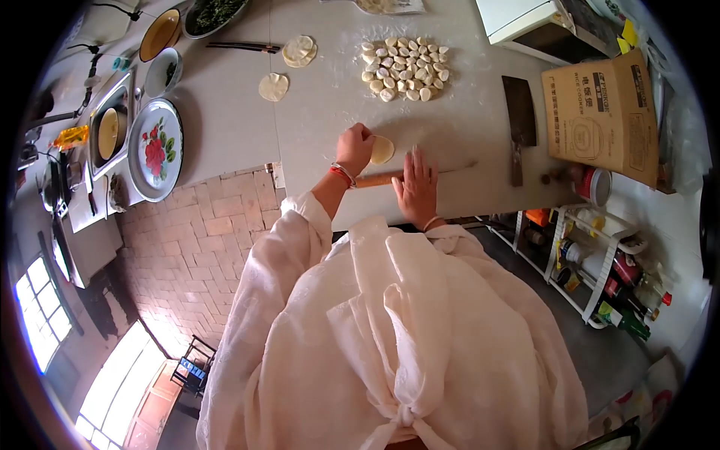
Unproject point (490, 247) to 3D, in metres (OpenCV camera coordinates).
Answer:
(0.648, 0.110, 1.087)

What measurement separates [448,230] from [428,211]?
0.066 metres

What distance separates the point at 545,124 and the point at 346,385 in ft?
2.416

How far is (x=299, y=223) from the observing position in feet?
1.131

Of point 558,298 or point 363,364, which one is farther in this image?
point 558,298

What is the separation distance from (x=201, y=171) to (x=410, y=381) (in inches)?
25.94

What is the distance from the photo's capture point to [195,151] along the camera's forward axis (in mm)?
472

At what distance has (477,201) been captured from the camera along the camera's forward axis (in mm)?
543

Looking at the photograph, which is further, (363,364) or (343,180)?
(343,180)

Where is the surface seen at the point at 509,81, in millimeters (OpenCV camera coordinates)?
(374, -381, 428)

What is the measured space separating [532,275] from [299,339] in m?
0.876

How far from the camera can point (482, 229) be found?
115.6 cm

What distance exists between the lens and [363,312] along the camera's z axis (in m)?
0.189

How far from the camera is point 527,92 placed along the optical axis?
0.437 meters

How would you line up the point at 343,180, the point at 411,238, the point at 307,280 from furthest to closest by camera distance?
the point at 343,180 > the point at 411,238 > the point at 307,280

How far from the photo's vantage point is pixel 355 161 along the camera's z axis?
40.8 cm

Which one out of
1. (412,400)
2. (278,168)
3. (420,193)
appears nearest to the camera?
(412,400)

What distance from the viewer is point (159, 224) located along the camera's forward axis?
1.343 m

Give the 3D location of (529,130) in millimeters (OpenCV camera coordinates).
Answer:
(440, -259, 470)

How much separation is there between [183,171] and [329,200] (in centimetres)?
48.0

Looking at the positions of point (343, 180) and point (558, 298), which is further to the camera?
point (558, 298)

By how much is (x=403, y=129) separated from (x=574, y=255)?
65.8 centimetres

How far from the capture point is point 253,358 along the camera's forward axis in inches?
6.76
